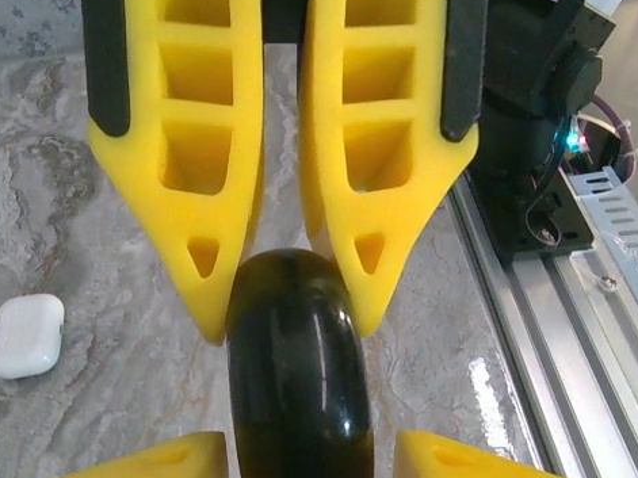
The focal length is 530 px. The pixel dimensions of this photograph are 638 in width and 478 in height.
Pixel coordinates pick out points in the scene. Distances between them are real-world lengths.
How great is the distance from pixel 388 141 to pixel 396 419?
265 mm

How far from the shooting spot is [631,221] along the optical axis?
0.406 m

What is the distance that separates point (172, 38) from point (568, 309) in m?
0.351

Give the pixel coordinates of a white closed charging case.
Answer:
(27, 336)

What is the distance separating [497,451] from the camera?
1.001ft

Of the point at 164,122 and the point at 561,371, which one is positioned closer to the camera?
the point at 164,122

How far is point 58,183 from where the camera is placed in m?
0.456

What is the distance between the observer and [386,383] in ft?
1.093

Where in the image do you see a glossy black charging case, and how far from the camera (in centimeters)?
(297, 397), 6.8 centimeters

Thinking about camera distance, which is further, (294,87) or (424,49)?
(294,87)

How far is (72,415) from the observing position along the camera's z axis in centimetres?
32.7

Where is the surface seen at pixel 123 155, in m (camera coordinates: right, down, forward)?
(-0.029, -0.012, 0.077)

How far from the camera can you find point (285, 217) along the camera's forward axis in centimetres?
42.2

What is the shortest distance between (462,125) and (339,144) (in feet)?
0.062

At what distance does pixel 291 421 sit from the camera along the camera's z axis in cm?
6.7

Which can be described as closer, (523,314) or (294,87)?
(523,314)

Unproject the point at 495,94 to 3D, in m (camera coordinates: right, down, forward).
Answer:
(0.120, -0.099, 0.370)

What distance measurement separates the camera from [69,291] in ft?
1.265
